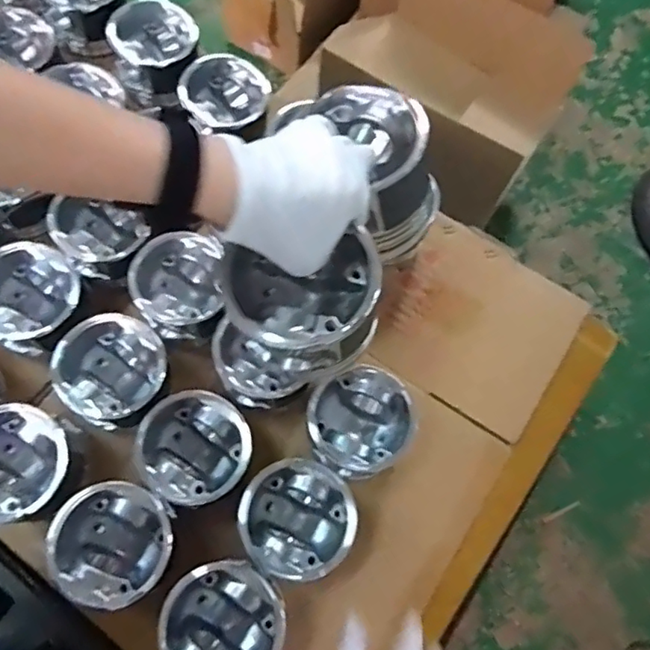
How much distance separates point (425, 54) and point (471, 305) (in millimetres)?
1052

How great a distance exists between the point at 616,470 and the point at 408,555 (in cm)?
103.7

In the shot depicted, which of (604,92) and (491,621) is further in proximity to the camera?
(604,92)

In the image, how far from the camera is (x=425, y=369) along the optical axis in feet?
2.395

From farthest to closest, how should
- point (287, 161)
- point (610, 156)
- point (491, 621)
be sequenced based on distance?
point (610, 156)
point (491, 621)
point (287, 161)

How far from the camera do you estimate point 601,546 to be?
141.8 cm

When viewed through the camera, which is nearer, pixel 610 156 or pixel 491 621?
pixel 491 621

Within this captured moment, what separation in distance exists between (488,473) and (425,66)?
1248 mm

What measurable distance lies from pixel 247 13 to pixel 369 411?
142.2 centimetres

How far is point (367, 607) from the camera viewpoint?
62.2 cm

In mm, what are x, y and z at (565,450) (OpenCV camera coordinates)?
(632, 330, 1509)

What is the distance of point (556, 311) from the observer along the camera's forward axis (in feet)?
2.485

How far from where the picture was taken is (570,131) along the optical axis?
184.2 centimetres

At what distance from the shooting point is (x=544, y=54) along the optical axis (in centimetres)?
150.2

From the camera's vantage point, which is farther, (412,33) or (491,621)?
(412,33)

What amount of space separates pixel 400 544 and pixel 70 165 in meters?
0.524

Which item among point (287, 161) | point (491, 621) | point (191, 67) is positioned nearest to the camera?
point (287, 161)

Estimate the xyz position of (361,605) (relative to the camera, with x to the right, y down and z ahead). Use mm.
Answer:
(40, 303, 623)

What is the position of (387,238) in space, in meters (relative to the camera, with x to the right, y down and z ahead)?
(0.052, -0.072, 0.477)

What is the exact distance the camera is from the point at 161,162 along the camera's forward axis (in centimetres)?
32.8

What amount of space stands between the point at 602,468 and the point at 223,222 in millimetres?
1420

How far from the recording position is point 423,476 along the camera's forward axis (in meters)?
0.674

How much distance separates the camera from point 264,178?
351mm
